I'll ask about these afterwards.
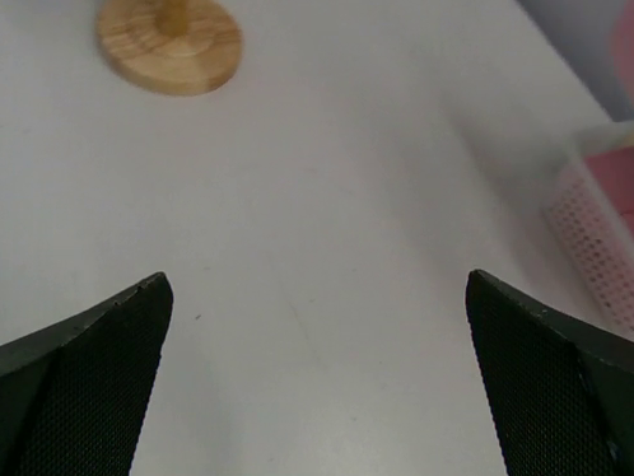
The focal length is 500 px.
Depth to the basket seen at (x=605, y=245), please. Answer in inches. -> Relative to the camera, the basket seen at (x=605, y=245) sits at a depth of 20.5 inches.
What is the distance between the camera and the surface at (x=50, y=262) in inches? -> The camera is separated from the surface at (x=50, y=262) by 15.8 inches.
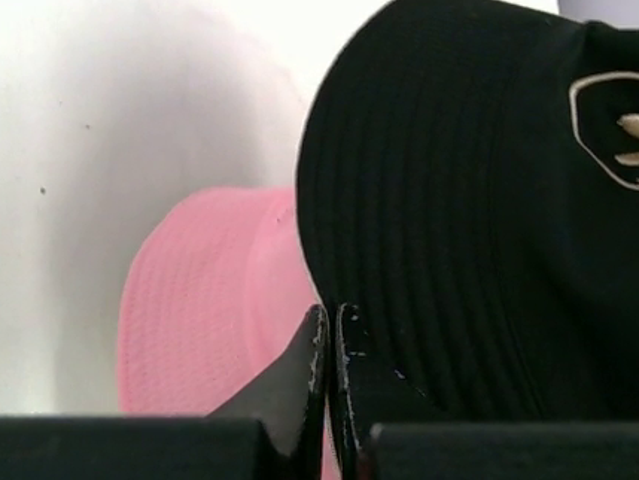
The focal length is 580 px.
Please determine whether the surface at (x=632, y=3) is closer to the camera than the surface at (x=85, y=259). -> nope
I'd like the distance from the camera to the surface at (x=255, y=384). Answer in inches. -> The camera is separated from the surface at (x=255, y=384) by 3.7 inches.
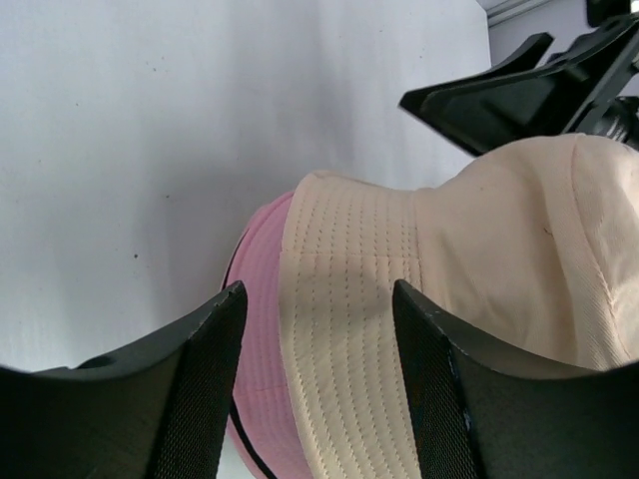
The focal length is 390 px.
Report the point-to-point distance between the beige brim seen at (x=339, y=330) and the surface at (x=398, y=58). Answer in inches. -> Going straight from the beige brim seen at (x=339, y=330) to the surface at (x=398, y=58) covers 16.8 inches.
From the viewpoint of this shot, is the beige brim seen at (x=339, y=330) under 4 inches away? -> nope
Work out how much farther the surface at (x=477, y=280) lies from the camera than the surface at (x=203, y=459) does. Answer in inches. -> The extra depth of the surface at (x=477, y=280) over the surface at (x=203, y=459) is 2.4 inches.
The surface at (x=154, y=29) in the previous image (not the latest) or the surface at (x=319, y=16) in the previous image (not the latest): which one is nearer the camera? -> For the surface at (x=154, y=29) in the previous image (not the latest) versus the surface at (x=319, y=16) in the previous image (not the latest), closer to the camera is the surface at (x=154, y=29) in the previous image (not the latest).
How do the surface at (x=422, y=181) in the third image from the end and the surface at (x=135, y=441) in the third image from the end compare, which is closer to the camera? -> Of the surface at (x=422, y=181) in the third image from the end and the surface at (x=135, y=441) in the third image from the end, the camera is closer to the surface at (x=135, y=441) in the third image from the end.
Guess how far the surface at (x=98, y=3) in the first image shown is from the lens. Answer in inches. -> The z-distance from the camera to the surface at (x=98, y=3) in the first image shown is 21.4 inches.
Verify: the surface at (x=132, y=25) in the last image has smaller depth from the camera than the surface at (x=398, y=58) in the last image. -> yep
